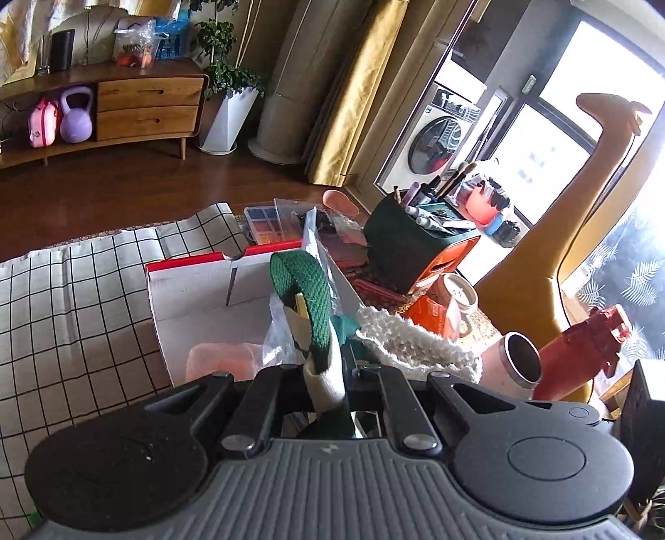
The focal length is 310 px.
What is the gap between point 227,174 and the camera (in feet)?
4.715

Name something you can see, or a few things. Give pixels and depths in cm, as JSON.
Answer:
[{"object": "white cardboard box", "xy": [199, 290], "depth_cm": 32.9}]

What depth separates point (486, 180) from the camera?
89.10 inches

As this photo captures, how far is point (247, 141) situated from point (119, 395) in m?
1.682

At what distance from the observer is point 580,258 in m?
0.862

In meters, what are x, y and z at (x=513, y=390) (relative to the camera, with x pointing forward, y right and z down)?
(0.328, 0.235, 0.145)

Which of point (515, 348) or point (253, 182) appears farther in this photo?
point (253, 182)

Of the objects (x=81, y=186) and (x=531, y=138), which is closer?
(x=81, y=186)

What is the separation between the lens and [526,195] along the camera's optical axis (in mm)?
2296

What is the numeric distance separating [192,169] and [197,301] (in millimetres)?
1265

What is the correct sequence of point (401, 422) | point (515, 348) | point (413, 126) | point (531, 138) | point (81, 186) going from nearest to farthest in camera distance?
1. point (401, 422)
2. point (515, 348)
3. point (81, 186)
4. point (413, 126)
5. point (531, 138)

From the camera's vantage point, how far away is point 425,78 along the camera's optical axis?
4.034 ft

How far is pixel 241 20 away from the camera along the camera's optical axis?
3.493 ft

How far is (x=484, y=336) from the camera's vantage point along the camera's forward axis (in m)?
0.540

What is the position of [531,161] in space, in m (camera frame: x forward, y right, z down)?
(2.171, 1.770, -1.011)

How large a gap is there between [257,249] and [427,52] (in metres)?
1.430

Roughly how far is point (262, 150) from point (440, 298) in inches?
57.86

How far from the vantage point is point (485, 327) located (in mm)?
567
